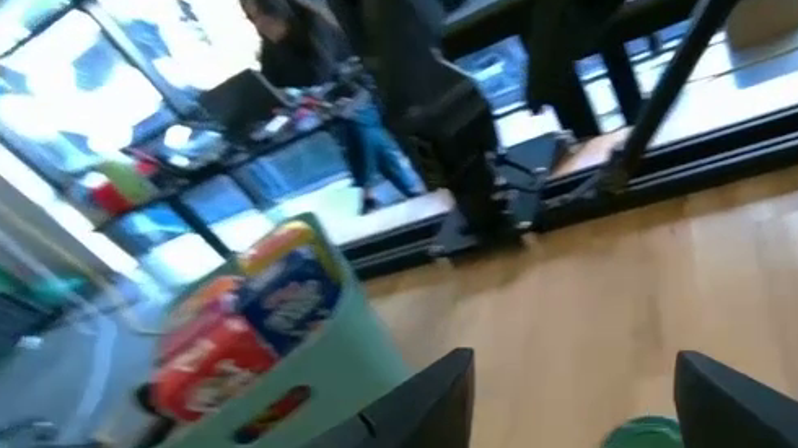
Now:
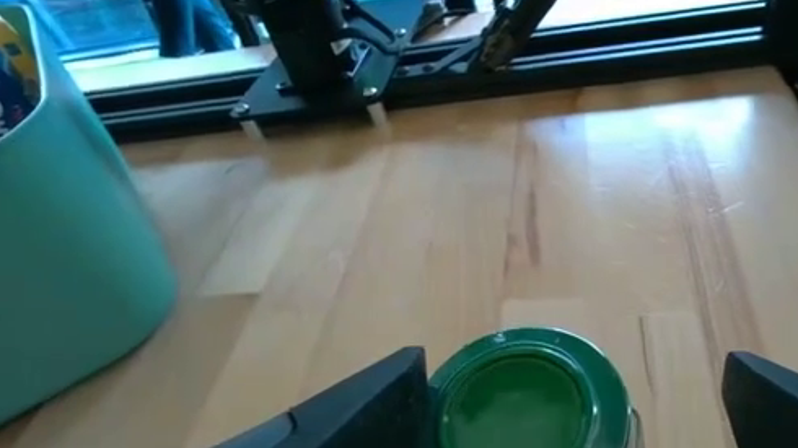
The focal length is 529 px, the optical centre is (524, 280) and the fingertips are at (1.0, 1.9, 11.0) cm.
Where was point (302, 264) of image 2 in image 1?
[489, 363]
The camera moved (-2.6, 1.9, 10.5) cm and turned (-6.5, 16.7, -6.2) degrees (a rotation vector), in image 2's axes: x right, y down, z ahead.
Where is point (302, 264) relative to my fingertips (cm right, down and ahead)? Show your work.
Same point in image 1: (489, 363)
Lens distortion: small
With the camera's turn undone = (489, 363) rotated by (6.5, -16.7, 6.2) degrees = (322, 292)
Parallax in y = 292 - 264 = 28 px
Pixels from centre = 292 - 280 = 12 px
Depth = (focal length * move down - pixels from centre * move ahead) / parallax = (529 * 1.9 - 12 * 10.5) / 28 = (1005.1 - 126) / 28 = 879.1 / 28 = 31.4 cm
Right of the camera = (x - centre x) * depth / focal length = (302 - 524) * 31.4 / 529 = -13.2 cm
Down from the camera = (y - centre y) * depth / focal length = (264 - 280) * 31.4 / 529 = -0.9 cm
From the fingertips = (right, down, depth) - fingertips = (-13.2, -0.9, 31.4) - (1.0, 1.9, 11.0) = (-14.2, -2.8, 20.4) cm
Is that point where the fingertips would close? no
